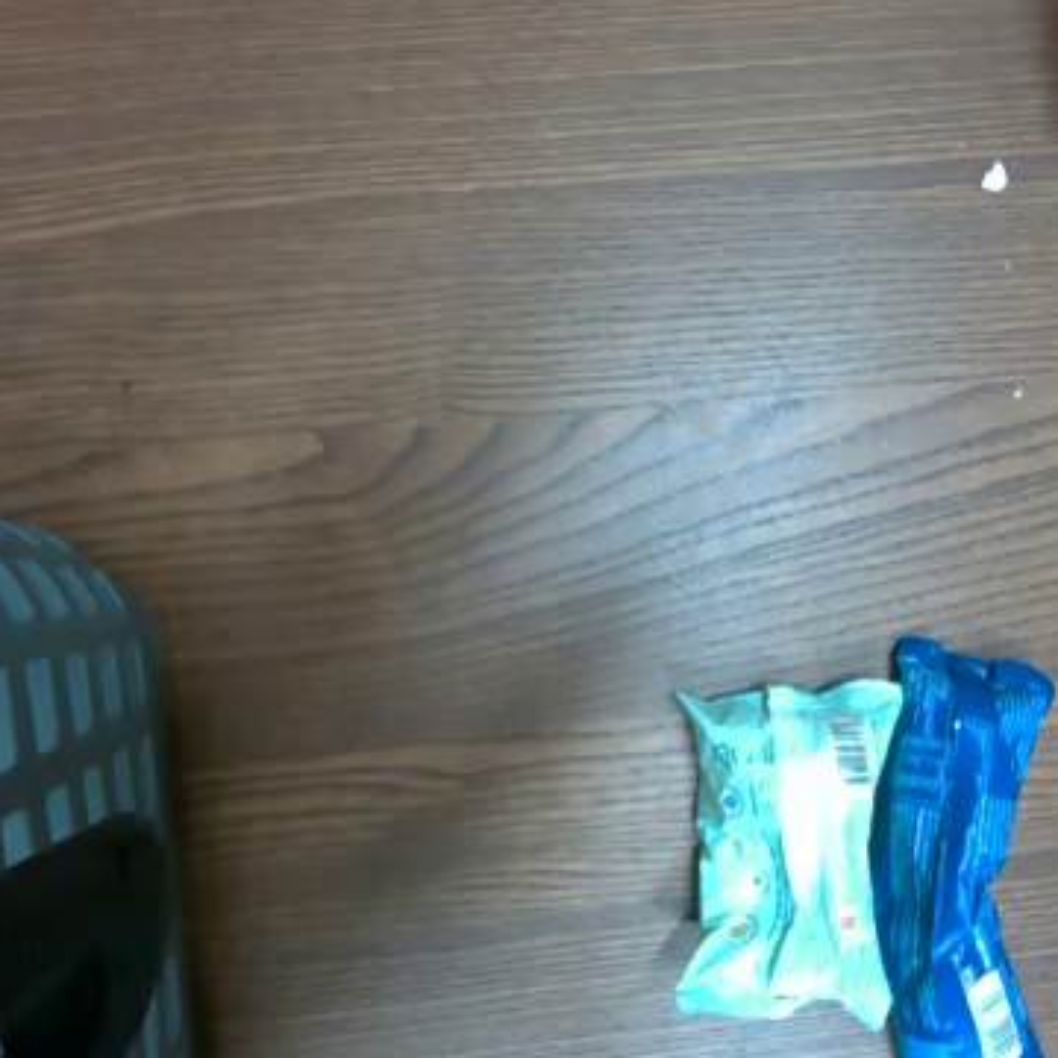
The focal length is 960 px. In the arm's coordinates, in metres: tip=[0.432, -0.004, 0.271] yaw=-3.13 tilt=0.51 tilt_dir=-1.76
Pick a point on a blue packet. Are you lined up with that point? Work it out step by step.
Blue packet: at (968, 730)
Where the gripper would land: (571, 644)
Error right in the image: about 0.149 m
Error up in the image: about -0.029 m
Image right, in the arm's axes = (cos(yaw), sin(yaw)) = (cos(-3.13), sin(-3.13)) = (-1.000, -0.012)
Image up, in the arm's axes = (-sin(yaw), cos(yaw)) = (0.012, -1.000)
Move = error right * image right + error up * image up = 0.149 * (-1.000, -0.012) + (-0.029) * (0.012, -1.000) = (-0.149, 0.027) m
Goal = tip + move = (0.432, -0.004) + (-0.149, 0.027) = (0.283, 0.023) m
Length of the move = sqrt((-0.149)^2 + 0.027^2) = 0.151 m
Lined up (within 0.02 m)? 0.151 >= 0.02, so no
